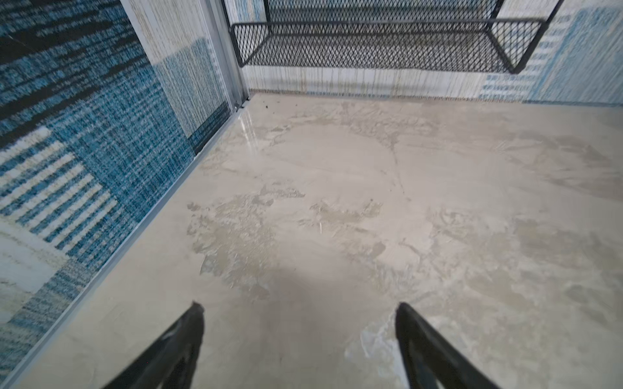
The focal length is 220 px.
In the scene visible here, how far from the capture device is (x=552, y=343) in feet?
0.47

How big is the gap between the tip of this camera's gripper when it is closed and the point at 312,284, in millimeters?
92

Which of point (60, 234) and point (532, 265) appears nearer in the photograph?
point (532, 265)

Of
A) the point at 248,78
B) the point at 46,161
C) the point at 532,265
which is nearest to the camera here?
the point at 532,265

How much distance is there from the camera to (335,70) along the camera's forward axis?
392 mm

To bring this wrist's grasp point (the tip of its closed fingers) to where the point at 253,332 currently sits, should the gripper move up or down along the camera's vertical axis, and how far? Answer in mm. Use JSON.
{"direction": "down", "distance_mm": 50}

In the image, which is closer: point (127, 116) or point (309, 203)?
point (309, 203)

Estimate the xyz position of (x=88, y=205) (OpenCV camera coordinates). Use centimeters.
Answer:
(-23.3, 1.9, 24.2)

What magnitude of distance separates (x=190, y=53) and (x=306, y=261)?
0.36 m

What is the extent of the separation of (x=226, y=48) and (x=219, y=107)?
99 mm

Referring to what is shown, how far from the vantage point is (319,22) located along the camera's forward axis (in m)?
0.35

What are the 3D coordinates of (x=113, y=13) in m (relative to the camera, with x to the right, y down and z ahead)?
(-0.206, -0.182, 0.242)

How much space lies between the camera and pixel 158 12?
291mm

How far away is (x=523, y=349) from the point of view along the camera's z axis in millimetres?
142

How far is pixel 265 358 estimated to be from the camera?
152 mm

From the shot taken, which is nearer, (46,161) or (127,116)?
(46,161)

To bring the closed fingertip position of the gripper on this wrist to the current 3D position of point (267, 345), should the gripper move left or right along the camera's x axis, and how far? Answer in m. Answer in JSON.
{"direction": "left", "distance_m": 0.022}

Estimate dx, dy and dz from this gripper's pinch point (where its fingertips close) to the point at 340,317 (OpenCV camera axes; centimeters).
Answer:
(3.2, 4.1, 7.0)

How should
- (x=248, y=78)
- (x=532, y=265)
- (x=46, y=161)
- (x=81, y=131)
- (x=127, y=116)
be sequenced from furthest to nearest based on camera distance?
(x=248, y=78), (x=127, y=116), (x=81, y=131), (x=46, y=161), (x=532, y=265)

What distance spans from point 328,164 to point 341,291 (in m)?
0.15

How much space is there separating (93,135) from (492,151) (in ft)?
1.51

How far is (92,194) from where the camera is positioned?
0.24m

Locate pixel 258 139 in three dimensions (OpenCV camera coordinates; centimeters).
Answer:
(-6.1, -6.8, 32.7)

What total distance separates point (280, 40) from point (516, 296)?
0.42 meters

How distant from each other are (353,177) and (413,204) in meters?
0.07

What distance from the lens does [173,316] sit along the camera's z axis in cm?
17.5

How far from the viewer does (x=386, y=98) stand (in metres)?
0.37
